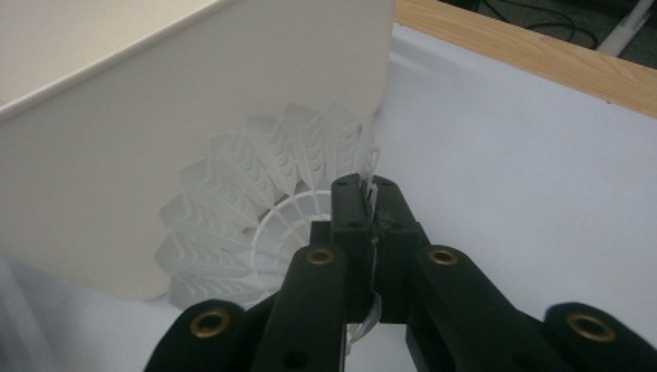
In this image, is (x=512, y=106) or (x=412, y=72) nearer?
(x=512, y=106)

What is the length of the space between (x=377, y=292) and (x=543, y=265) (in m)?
0.169

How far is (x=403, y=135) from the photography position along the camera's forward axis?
26.7cm

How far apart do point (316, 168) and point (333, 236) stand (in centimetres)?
8.8

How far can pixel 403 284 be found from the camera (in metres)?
0.078

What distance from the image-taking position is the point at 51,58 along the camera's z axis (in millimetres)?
237

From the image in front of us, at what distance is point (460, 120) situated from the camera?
272 mm

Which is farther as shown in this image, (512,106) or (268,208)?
(512,106)

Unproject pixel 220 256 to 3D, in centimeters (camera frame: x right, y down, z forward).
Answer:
(-5.0, 3.3, 15.8)

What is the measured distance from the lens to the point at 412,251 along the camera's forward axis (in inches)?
3.08

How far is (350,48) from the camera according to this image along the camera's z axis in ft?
0.626

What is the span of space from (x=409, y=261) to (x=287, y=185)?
103 mm

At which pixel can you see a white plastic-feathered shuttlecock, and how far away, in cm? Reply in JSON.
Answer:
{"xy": [256, 225], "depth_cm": 16.8}

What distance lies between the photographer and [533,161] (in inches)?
9.59

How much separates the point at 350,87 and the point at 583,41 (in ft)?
4.906

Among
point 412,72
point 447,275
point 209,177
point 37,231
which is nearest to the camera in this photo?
point 447,275

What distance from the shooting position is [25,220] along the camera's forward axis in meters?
0.113

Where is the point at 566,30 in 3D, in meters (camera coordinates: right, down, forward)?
(0.933, -0.608, 1.308)
